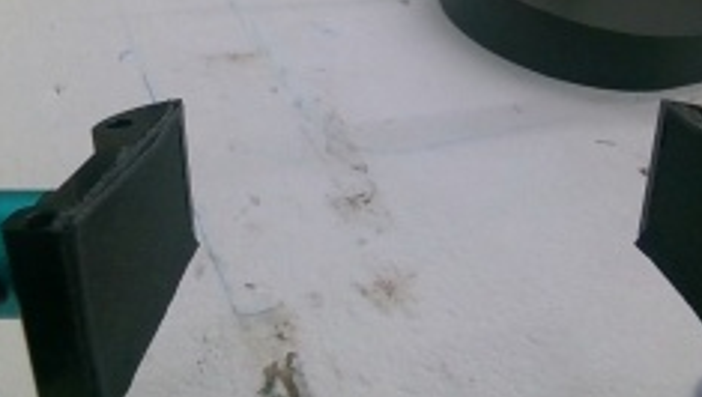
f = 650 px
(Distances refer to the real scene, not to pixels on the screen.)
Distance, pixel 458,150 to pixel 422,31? 9.6 cm
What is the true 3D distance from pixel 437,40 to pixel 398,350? 18.2 cm
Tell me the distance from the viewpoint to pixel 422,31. 32.2 cm
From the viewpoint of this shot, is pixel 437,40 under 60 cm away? yes
